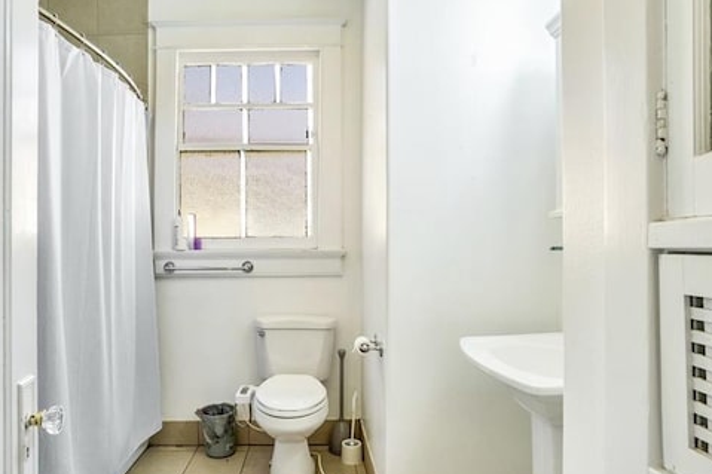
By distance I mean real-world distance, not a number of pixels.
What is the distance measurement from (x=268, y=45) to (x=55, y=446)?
2148mm

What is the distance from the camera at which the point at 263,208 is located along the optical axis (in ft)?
9.16

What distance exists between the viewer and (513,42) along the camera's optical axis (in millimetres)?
1842

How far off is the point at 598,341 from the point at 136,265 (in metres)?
2.18

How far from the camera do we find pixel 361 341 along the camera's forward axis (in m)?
2.05

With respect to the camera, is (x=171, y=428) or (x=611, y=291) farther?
(x=171, y=428)

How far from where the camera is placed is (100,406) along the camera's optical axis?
190 cm

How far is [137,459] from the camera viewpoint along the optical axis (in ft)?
8.03

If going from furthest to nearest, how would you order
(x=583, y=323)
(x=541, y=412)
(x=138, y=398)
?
(x=138, y=398) > (x=541, y=412) > (x=583, y=323)

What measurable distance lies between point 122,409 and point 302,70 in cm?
197

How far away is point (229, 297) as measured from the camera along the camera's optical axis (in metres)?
2.69

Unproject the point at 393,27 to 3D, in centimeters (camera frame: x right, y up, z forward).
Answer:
(13, 75, 178)

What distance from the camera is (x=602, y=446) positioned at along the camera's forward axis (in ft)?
2.37

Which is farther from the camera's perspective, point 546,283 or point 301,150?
point 301,150

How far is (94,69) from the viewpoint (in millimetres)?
1906

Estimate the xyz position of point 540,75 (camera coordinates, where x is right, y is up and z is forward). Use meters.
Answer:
(0.68, 0.60, 1.86)

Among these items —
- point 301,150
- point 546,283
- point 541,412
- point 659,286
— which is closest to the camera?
point 659,286

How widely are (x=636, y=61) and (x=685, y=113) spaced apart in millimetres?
100

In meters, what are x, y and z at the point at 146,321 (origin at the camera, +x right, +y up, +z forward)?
(-1.05, -0.42, 2.44)

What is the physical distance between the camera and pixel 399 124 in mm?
1782

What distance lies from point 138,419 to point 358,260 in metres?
1.35

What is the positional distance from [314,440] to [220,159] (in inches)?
64.5

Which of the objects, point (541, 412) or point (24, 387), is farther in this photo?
point (541, 412)
